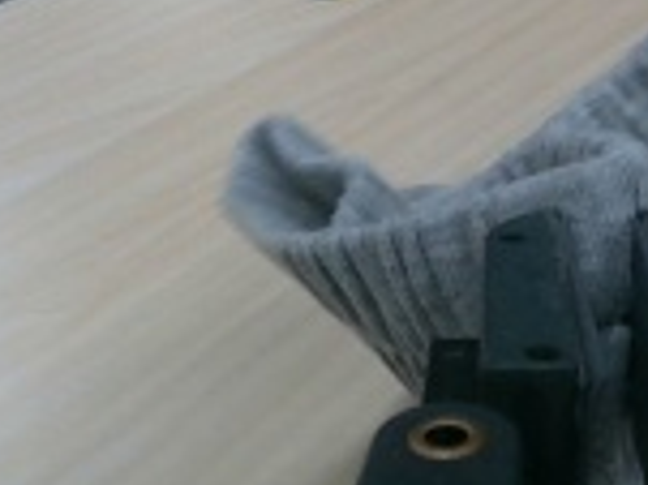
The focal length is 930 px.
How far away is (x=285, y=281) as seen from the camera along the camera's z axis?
32.3 cm

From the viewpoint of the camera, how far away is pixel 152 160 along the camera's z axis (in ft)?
1.218

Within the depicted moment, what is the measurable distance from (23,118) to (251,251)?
0.397ft

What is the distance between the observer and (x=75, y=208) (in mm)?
357

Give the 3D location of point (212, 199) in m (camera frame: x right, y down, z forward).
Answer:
(-0.038, -0.016, 0.354)

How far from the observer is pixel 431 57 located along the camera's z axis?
401mm

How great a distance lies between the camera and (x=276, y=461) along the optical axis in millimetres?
277

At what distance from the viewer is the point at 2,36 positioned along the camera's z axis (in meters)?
0.437

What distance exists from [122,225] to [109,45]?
0.113 meters

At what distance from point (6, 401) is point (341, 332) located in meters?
0.100

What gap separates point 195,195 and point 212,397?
8.9cm

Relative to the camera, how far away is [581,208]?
10.6 centimetres

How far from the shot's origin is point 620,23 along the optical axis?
40.9 centimetres

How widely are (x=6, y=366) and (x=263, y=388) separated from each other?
79 mm

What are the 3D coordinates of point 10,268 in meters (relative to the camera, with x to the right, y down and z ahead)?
(-0.101, 0.008, 0.340)

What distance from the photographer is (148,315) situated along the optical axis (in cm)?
31.9

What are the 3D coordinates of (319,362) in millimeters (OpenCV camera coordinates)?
(0, 37, 298)
